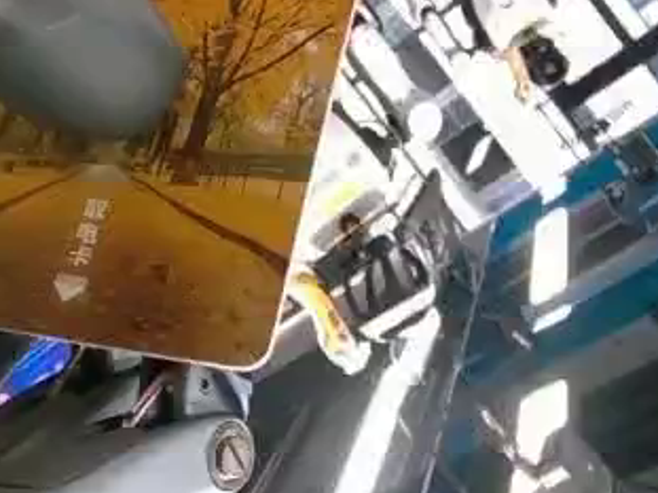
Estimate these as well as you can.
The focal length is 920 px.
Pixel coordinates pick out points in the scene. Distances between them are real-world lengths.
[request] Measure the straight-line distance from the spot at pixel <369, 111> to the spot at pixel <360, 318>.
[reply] 1.6 feet.
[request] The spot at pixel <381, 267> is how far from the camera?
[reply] 7.2 feet.
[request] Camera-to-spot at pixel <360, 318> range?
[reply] 7.2 feet.
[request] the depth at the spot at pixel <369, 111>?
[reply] 7.4 feet.
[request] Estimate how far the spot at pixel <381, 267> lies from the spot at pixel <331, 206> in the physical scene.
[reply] 0.6 feet.
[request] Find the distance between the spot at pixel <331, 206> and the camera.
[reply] 6.9 feet.
